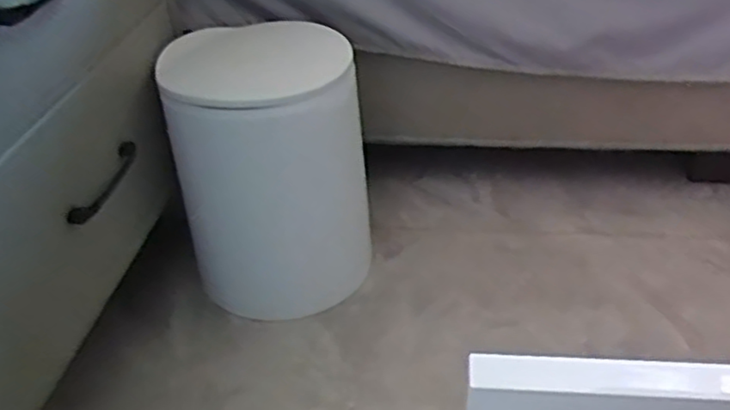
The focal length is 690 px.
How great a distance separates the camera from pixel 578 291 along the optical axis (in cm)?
75.8

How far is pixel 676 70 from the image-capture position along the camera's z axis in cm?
78.4

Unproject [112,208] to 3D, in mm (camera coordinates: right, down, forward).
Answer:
(-220, 3, 600)

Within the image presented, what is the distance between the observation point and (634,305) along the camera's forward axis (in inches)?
29.08

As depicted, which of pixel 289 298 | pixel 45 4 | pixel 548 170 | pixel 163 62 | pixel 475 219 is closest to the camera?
pixel 45 4

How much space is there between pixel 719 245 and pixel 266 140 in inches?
21.95

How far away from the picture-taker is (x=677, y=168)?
3.101 ft

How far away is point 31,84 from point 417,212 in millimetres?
482

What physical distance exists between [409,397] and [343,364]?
0.259 feet

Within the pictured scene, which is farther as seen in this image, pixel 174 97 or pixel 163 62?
pixel 163 62

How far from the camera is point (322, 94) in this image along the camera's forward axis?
63.3 cm

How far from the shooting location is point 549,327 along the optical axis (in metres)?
0.719

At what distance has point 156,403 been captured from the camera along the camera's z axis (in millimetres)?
637

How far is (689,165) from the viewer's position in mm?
944

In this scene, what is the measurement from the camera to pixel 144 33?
2.270 ft

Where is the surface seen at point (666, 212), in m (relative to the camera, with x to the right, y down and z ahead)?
(0.381, 0.010, 0.869)

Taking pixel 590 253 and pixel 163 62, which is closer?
pixel 163 62

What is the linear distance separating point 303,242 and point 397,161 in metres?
0.281

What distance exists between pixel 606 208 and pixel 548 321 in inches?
9.23

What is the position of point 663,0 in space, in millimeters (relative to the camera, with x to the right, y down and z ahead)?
(328, -225, 758)

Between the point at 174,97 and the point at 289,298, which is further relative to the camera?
the point at 289,298

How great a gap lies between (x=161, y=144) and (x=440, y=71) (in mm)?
330

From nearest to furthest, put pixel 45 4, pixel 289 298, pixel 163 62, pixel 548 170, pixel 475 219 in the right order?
pixel 45 4 → pixel 163 62 → pixel 289 298 → pixel 475 219 → pixel 548 170
